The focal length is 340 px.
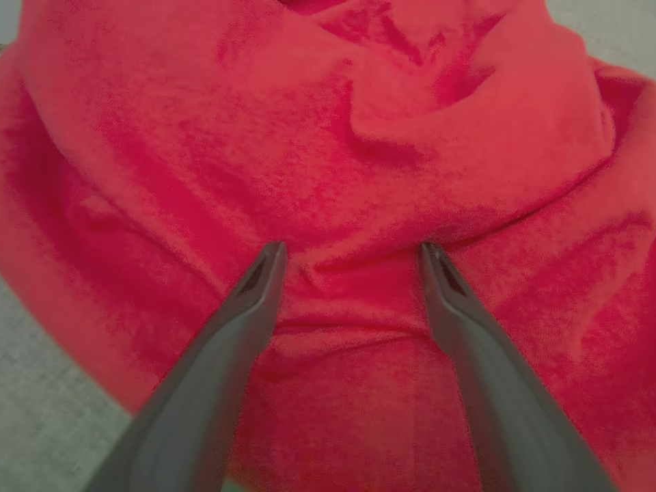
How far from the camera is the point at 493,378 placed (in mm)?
67

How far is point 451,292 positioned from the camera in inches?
3.36

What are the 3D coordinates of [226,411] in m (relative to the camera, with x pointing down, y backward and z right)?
(0.034, -0.070, -0.021)

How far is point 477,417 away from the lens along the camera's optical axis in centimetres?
6.8

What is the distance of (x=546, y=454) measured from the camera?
5.4 cm

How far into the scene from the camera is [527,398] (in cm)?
6.2

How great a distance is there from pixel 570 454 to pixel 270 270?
0.242ft

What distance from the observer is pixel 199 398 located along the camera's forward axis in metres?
0.07

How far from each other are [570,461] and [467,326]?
3.0 centimetres

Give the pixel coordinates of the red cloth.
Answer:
(342, 150)

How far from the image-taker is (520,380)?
65mm

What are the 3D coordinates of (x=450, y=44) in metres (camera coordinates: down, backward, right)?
(-0.078, -0.124, 0.047)

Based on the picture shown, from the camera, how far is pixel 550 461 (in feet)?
0.17
